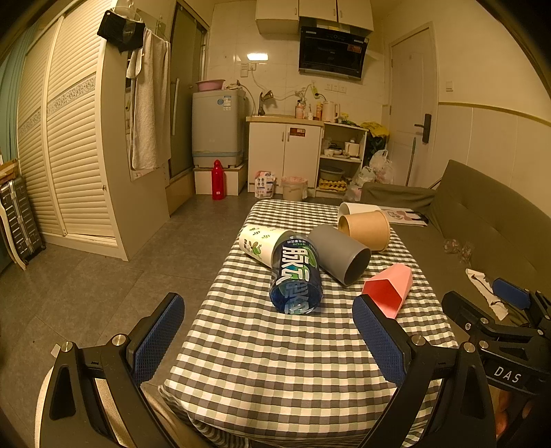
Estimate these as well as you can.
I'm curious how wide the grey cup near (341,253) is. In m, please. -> Approximately 0.065 metres
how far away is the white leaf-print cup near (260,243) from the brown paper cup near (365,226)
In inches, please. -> Approximately 8.0 inches
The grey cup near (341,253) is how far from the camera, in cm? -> Approximately 30.7 centimetres
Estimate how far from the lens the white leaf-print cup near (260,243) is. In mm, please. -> Approximately 336 millimetres
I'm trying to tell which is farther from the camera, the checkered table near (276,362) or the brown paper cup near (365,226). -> The brown paper cup
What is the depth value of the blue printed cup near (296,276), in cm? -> Approximately 24.5 centimetres
